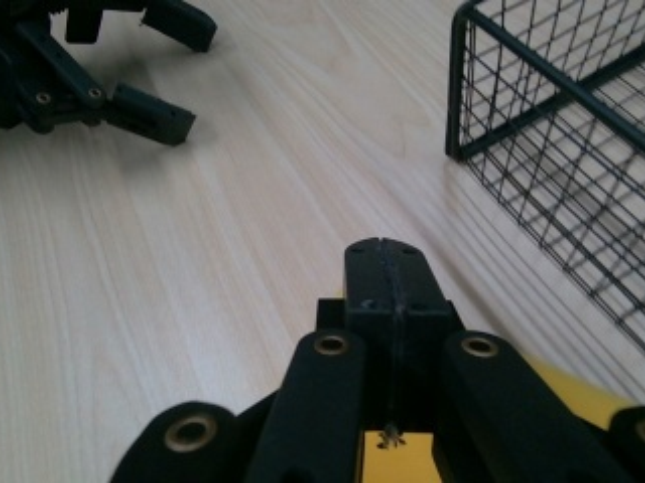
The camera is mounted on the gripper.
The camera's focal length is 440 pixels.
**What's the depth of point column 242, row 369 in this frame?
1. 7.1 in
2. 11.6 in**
1. 7.1 in

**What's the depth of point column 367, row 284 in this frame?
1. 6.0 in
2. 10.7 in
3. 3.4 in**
3. 3.4 in

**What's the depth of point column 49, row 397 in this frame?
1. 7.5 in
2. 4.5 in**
1. 7.5 in

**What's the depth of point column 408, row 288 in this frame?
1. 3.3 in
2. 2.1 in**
1. 3.3 in

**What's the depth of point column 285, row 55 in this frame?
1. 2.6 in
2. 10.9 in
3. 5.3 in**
2. 10.9 in

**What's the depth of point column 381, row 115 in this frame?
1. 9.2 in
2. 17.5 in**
1. 9.2 in

